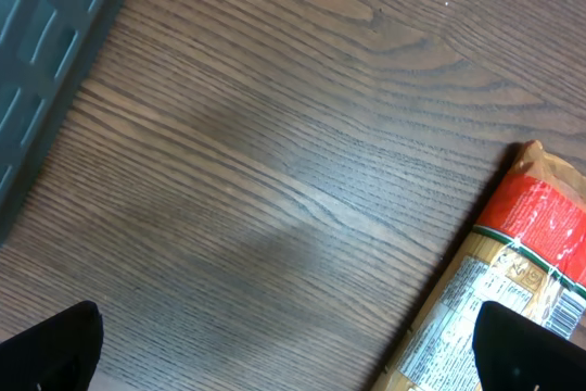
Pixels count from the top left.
[INFO] jaw tip to the barcode located at <571, 304> distance: 20.9 cm
[INFO] remaining fingertip advance to the packet located at <543, 248>: 9.9 cm
[INFO] side offset from the gripper to the packet located at <543, 248>: 15.3 cm right
